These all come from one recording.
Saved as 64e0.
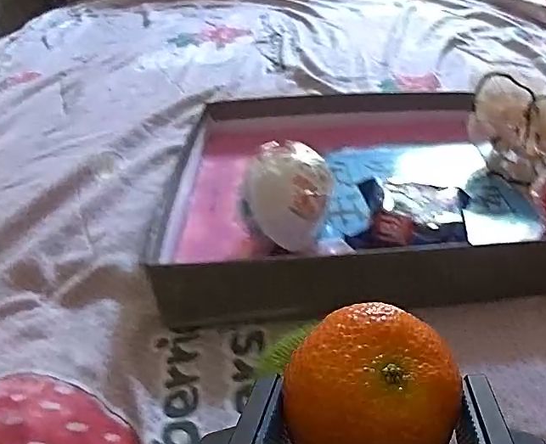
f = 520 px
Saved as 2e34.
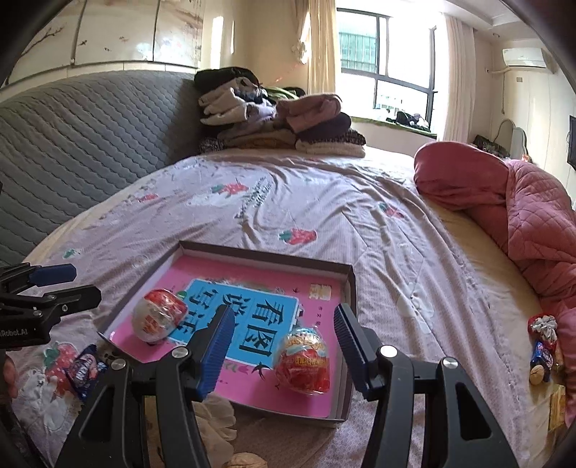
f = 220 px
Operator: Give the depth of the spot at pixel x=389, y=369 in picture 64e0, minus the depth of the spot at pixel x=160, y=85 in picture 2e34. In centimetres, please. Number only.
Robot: -69
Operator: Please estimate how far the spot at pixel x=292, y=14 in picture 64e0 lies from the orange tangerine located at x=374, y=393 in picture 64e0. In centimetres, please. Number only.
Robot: 74
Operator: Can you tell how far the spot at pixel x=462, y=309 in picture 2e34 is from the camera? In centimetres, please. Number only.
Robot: 26
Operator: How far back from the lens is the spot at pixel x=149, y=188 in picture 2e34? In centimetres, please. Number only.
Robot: 64
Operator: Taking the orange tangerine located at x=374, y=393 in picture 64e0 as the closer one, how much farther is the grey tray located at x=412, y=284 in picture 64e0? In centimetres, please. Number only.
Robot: 15
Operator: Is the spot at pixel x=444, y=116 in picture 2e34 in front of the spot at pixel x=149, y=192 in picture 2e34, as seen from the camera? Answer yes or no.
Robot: No
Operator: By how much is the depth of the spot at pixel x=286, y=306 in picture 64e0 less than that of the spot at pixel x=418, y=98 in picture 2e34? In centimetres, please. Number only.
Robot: 203
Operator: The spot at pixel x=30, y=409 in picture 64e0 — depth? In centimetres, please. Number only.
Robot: 21
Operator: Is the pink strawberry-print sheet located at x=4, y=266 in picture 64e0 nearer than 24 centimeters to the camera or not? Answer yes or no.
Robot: No
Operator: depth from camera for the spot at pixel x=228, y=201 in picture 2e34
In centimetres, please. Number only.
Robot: 55
